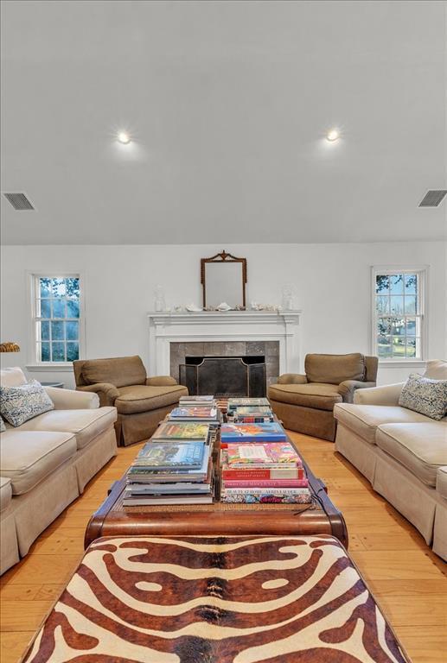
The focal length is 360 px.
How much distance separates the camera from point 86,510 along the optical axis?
85.2 inches

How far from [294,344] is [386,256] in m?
1.88

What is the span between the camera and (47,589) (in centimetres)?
150

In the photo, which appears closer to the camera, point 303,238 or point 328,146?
point 328,146

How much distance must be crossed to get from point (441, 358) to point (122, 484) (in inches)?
201

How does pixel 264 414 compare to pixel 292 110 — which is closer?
pixel 264 414

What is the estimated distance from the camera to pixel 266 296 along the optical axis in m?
5.15

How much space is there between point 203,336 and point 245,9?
3.41m

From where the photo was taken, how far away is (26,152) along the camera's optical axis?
388 cm

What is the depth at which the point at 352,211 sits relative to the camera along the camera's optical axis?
4621 millimetres

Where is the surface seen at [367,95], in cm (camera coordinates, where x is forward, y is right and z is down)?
(343, 138, -227)

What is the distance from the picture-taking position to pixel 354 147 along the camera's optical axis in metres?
3.87

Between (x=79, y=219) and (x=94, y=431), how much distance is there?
3.25 metres

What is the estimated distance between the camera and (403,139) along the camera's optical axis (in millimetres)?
3803

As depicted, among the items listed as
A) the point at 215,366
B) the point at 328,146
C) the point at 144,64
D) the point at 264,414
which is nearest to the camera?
the point at 264,414

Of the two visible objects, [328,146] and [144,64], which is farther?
[328,146]

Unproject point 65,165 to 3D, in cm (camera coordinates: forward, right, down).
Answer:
(402, -178, -187)

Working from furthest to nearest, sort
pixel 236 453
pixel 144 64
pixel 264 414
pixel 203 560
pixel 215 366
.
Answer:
pixel 215 366
pixel 144 64
pixel 264 414
pixel 236 453
pixel 203 560

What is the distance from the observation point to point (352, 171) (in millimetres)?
4141

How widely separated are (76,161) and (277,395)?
3.41 meters

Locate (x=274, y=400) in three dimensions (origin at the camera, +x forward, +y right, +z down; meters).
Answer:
(3.87, 0.55, 0.74)

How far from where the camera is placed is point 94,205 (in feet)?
14.8

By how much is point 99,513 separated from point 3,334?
485cm
